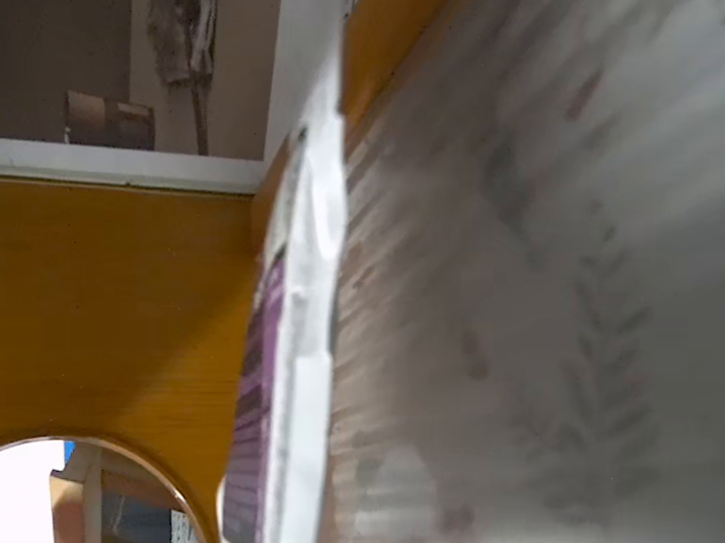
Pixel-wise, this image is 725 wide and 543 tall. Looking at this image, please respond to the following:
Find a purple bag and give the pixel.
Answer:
(272,387)

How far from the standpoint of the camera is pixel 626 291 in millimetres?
107

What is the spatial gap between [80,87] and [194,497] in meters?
0.119

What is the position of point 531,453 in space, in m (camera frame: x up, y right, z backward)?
(-0.031, 0.029, -0.123)

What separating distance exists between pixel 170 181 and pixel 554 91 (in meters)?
0.133

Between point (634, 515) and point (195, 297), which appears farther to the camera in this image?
point (195, 297)

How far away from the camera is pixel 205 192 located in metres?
0.227

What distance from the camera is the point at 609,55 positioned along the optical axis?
0.115m

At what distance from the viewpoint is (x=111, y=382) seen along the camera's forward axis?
0.649ft

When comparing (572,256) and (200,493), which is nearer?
(572,256)

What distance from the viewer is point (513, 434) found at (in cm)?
12.8

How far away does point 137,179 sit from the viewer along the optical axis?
217 millimetres

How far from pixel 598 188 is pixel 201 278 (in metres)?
0.135

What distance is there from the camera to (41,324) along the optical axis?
0.640ft

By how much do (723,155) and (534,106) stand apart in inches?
1.64

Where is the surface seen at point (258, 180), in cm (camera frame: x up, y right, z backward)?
(2.7, -3.6, -22.9)

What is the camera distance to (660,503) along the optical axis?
0.318ft

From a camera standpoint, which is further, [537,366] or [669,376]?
[537,366]
